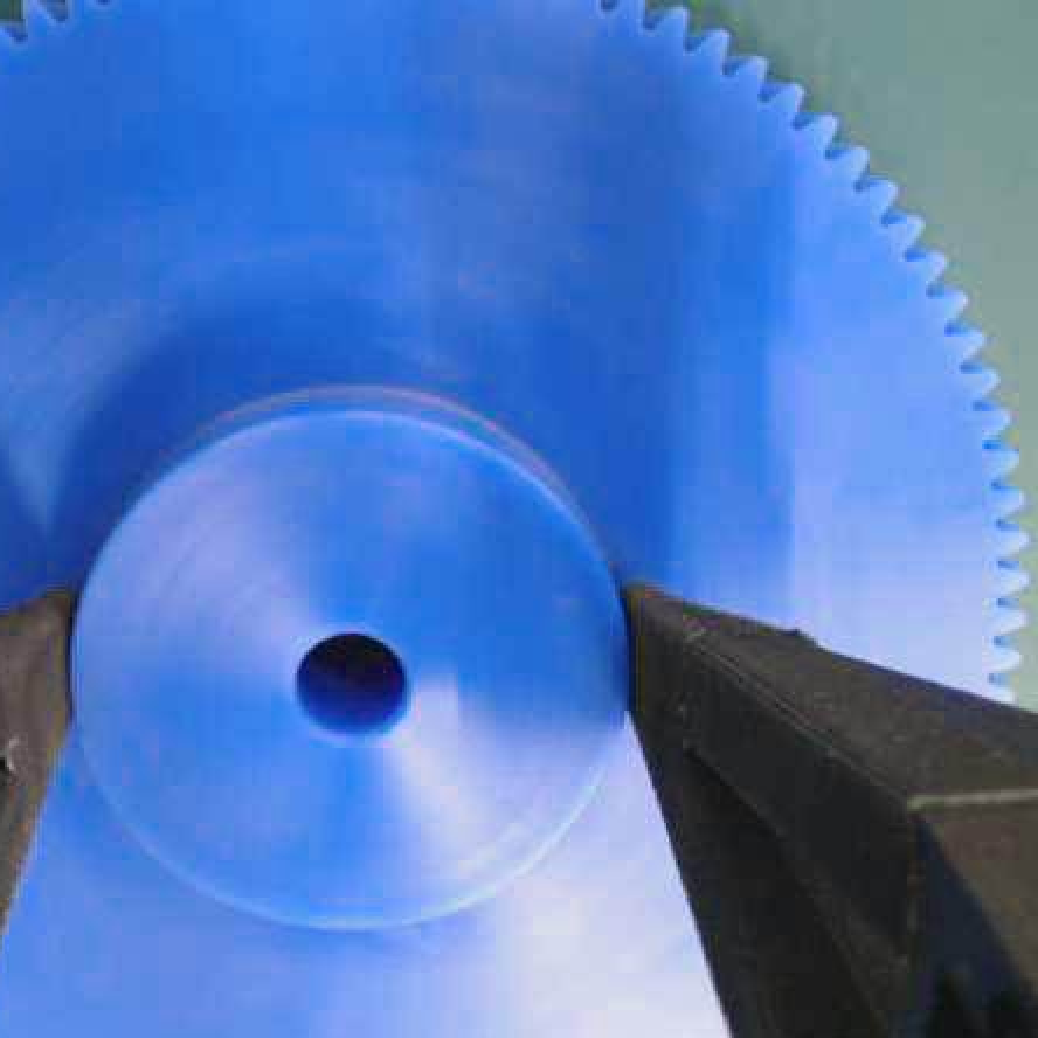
For the raised hub, the width is 2 inches.
Between the large gear at (377, 307) and the raised hub at (354, 798), the distance is 2 inches.
